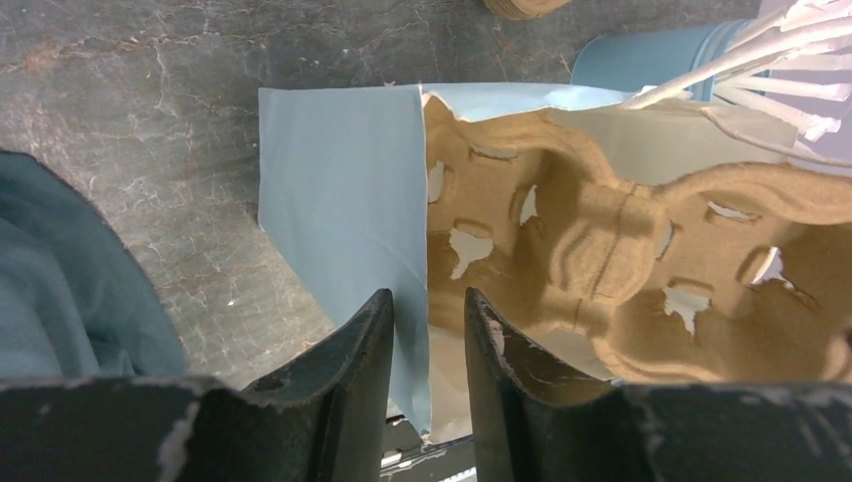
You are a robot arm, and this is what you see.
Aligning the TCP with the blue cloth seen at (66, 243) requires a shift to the left.
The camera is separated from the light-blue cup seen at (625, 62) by 43.5 centimetres.
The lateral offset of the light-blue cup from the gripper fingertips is 19.8 centimetres right.
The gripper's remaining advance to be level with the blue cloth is 9.0 centimetres.
